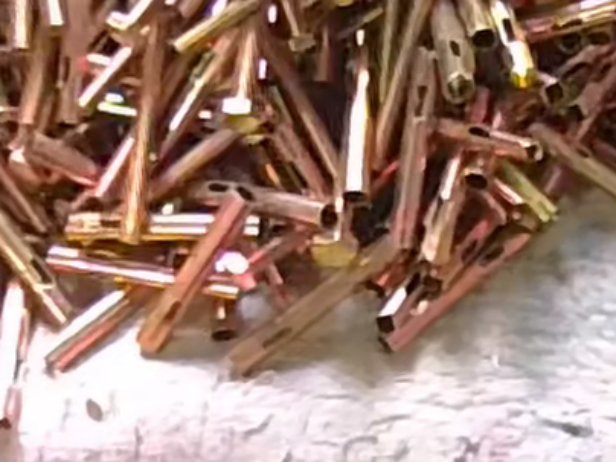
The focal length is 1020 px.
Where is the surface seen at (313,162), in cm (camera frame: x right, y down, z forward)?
(0.3, -3.0, 44.0)

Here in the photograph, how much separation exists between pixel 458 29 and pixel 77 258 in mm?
192

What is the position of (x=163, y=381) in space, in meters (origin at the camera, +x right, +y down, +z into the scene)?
(-0.058, 0.062, 0.428)

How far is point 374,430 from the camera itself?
1.351 ft

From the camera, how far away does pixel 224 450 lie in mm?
416

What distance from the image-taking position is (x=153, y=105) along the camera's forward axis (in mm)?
444

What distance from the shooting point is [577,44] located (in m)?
0.438

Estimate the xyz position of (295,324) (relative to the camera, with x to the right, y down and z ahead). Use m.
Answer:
(-0.004, 0.039, 0.430)

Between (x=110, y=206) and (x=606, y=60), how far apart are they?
230 mm

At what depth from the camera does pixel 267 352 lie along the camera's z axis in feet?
1.416

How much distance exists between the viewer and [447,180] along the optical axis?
1.394ft

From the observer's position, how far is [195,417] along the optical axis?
1.377ft

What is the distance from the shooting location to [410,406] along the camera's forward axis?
418mm

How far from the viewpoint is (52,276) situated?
1.501 ft
